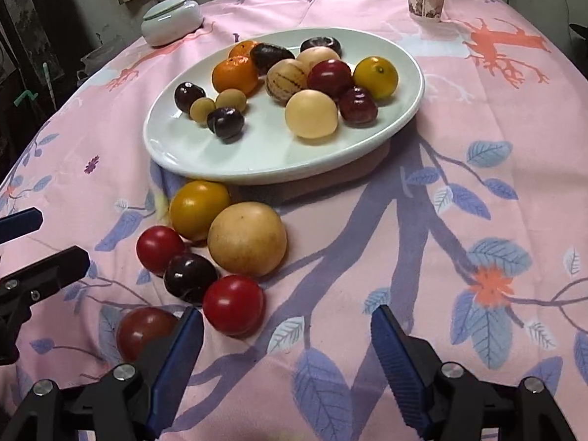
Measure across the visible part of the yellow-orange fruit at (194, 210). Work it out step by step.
True span ≈ 4.0 cm
Opposite edges: (178, 233), (215, 182)
Span in pixels = √((215 - 178)² + (233 - 182)²) = 63 px
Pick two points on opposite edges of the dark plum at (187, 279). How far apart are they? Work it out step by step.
True span ≈ 2.8 cm
Opposite edges: (175, 297), (203, 256)
Span in pixels = √((203 - 175)² + (297 - 256)²) = 50 px
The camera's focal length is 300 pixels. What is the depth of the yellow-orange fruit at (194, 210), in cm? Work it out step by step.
Depth = focal length · true span / span in pixels = 300 · 4.0 / 63 = 19.0 cm
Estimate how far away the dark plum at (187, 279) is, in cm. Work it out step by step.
Depth = focal length · true span / span in pixels = 300 · 2.8 / 50 = 16.8 cm
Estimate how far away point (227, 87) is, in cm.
26.5
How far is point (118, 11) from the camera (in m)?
1.05
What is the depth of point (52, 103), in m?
1.26
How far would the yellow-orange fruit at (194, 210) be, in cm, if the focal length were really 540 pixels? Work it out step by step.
Depth = focal length · true span / span in pixels = 540 · 4.0 / 63 = 34.3 cm
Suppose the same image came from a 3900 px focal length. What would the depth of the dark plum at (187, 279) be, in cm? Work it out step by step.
Depth = focal length · true span / span in pixels = 3900 · 2.8 / 50 = 218.4 cm
